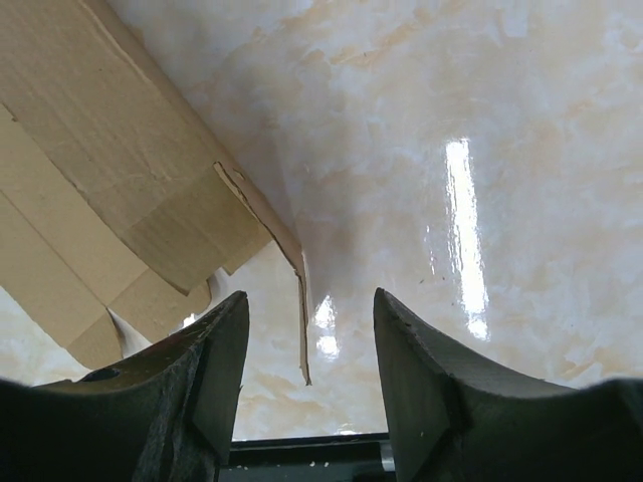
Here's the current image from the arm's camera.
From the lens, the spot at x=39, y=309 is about 28.4cm away.
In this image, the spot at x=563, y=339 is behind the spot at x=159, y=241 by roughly 7.9cm.
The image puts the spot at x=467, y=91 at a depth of 22.1cm.
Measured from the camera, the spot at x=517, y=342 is 24.6cm away.
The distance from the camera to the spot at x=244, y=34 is 23.0cm.
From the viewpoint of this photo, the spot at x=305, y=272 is 25.4cm away.
